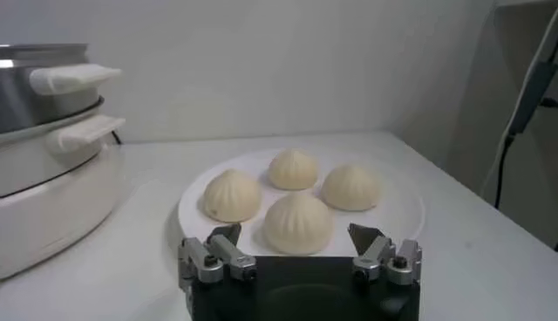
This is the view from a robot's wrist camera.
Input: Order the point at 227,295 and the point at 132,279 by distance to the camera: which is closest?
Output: The point at 227,295
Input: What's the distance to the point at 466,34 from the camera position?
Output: 663 millimeters
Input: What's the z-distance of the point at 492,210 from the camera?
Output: 415 millimeters
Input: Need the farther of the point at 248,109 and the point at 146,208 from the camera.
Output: The point at 248,109
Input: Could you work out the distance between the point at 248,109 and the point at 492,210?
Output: 506 millimeters
